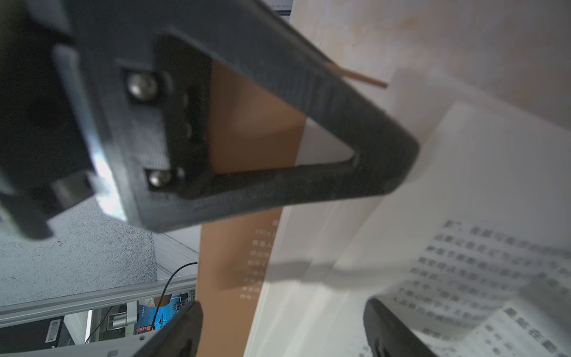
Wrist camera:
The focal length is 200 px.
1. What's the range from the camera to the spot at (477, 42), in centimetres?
Roughly 11.2 centimeters.
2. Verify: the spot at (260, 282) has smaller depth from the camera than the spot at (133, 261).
Yes
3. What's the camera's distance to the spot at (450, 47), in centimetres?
The spot at (450, 47) sits about 12.2 centimeters away.
